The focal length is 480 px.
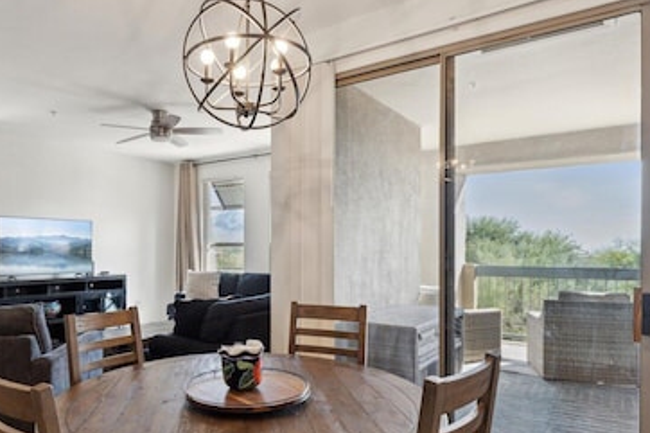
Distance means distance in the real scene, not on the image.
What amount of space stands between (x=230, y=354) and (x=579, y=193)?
1920mm

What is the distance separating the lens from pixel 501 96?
2.86 metres

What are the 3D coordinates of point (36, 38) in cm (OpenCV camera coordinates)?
(-195, -120, 308)

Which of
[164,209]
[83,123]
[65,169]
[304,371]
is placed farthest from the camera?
[164,209]

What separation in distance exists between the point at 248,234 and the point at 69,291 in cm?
264

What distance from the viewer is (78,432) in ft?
3.93

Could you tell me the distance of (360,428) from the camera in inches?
53.4

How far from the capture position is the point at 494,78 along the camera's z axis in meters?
2.86

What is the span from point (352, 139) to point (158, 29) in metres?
1.46

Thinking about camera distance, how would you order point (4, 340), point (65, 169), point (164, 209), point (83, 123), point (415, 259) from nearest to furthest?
1. point (4, 340)
2. point (415, 259)
3. point (83, 123)
4. point (65, 169)
5. point (164, 209)

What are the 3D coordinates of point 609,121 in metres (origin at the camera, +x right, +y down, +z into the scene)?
(1.30, -0.43, 2.56)

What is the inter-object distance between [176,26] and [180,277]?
16.2 ft

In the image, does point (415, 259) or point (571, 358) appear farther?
point (415, 259)

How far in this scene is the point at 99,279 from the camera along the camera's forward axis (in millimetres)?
5831

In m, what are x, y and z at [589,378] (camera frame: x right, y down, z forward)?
(1.25, 0.80, 2.54)

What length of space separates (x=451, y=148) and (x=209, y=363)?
1.78 m

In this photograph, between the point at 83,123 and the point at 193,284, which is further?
the point at 193,284

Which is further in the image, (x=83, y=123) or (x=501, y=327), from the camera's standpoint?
(x=83, y=123)

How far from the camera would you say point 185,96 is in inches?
176

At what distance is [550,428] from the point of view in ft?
8.67

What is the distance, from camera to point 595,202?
8.36 feet

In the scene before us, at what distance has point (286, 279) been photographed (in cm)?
328

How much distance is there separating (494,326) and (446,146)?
3.35 ft
